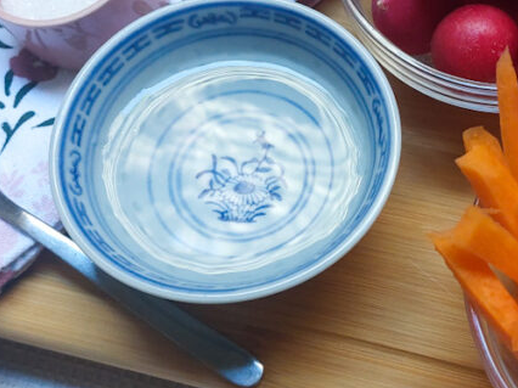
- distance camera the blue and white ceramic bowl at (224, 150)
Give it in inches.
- The depth is 16.0 inches.
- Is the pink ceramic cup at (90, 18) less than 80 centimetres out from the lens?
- Yes.
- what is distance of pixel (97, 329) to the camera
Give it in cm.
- Pixel (97, 329) sits about 39.2 centimetres away.
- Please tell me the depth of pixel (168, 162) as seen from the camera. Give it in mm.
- Looks like 404 millimetres.
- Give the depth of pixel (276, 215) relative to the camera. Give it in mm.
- The camera is 394 millimetres from pixel (276, 215).
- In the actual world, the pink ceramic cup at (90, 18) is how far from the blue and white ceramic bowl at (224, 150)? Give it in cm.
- 6.2 centimetres or so.
